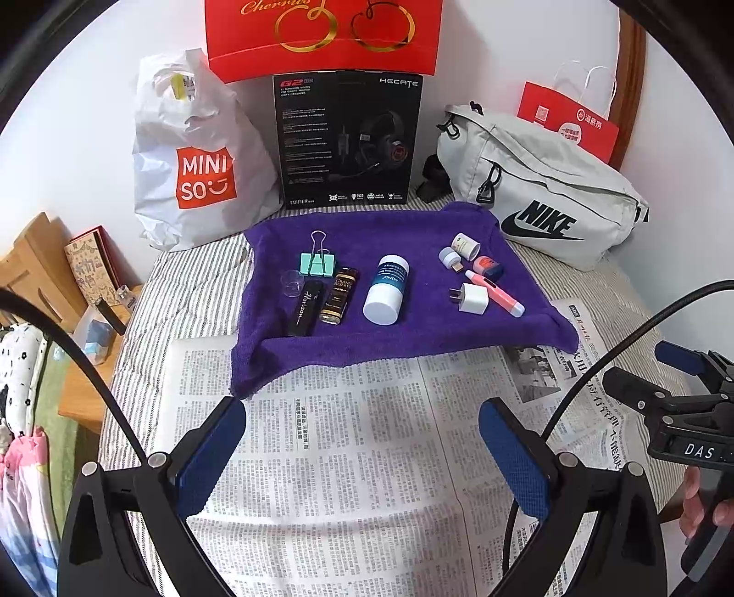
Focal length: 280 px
point (437, 295) → point (577, 168) length (cm):
35.3
point (494, 480)–point (588, 273) distance (cm):
42.1
viewer distance to point (588, 273) (cm):
39.0
nearer the camera, point (135, 250) or point (589, 244):
point (589, 244)
estimated depth of point (494, 480) (cm):
19.7
